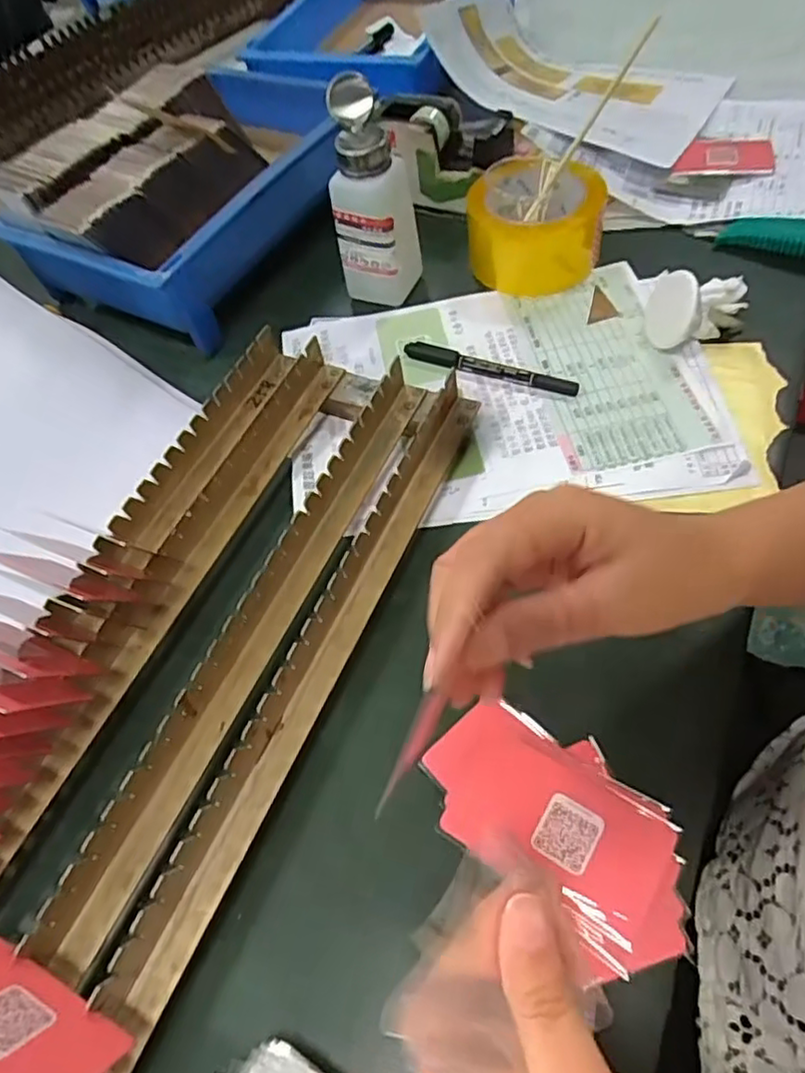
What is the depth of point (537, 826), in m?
0.31
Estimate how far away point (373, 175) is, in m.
0.47
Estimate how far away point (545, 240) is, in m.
0.50
